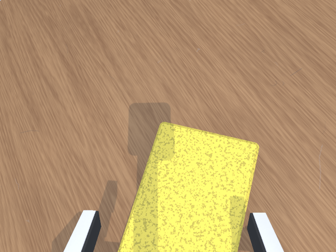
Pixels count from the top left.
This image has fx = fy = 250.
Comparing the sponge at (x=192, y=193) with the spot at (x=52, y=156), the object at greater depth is the spot at (x=52, y=156).
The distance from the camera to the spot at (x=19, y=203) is twenty-one centimetres.
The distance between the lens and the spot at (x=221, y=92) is twenty-one centimetres.
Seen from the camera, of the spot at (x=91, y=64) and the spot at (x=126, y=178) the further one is the spot at (x=91, y=64).
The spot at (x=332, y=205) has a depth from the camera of sixteen centimetres.
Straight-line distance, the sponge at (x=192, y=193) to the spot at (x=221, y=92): nine centimetres.
